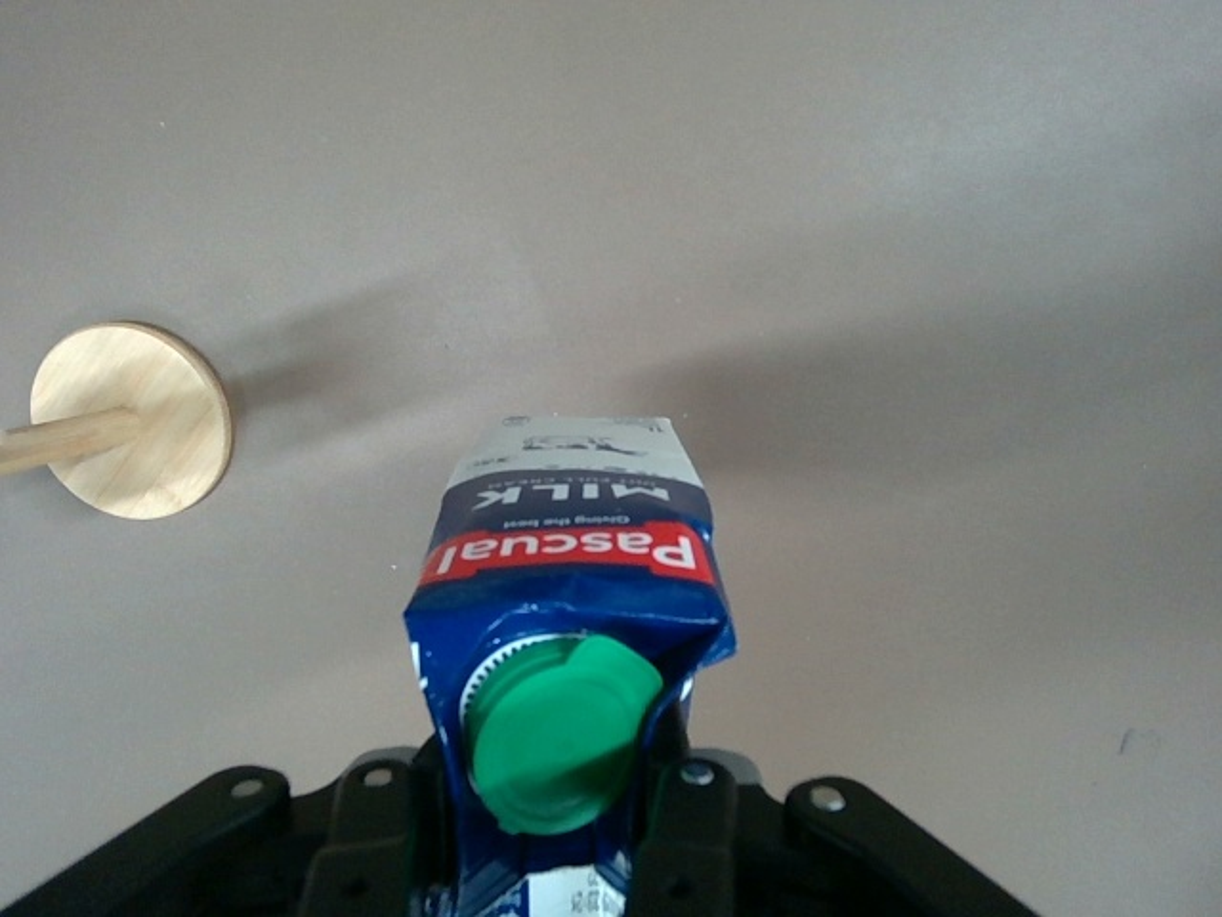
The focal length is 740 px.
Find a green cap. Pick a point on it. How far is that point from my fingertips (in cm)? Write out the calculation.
Where the fingertips would meet: pixel (570, 746), depth ≈ 16.4 cm
Green cap: pixel (558, 728), depth ≈ 11.6 cm
Forward = object depth - fingertip depth = 11.6 - 16.4 = -4.8 cm
Right of the fingertips ≈ 0.1 cm
Down from the fingertips ≈ -2.1 cm
Straight-line distance = √(forward² + right² + down²) = √((-4.8)² + 0.1² + (-2.1)²) = 5.2 cm
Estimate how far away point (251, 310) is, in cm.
45.0
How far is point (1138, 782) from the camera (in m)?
0.502
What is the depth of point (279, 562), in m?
0.488
